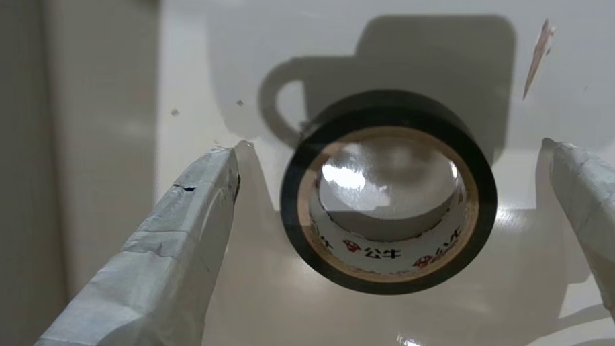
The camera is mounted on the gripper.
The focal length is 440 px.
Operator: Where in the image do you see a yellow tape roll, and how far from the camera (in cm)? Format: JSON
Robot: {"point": null, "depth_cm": null}
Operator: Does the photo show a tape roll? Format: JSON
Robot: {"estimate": true}
